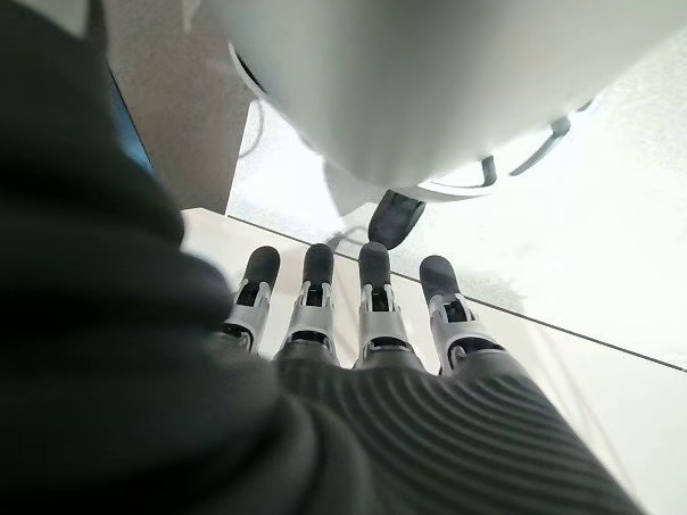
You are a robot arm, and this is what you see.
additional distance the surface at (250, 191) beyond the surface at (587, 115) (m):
0.134
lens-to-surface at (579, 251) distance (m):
0.552
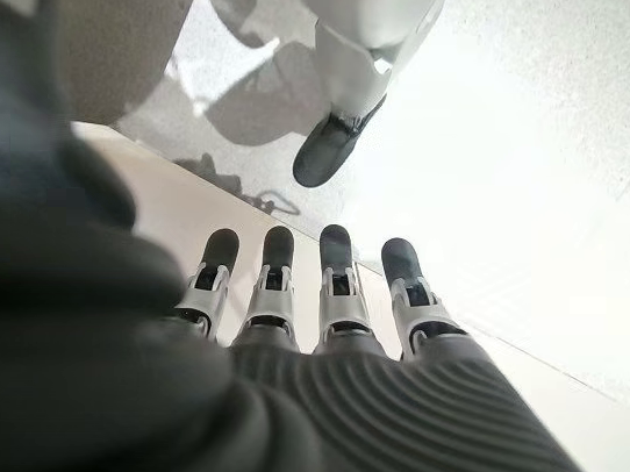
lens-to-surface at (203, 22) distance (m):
0.536
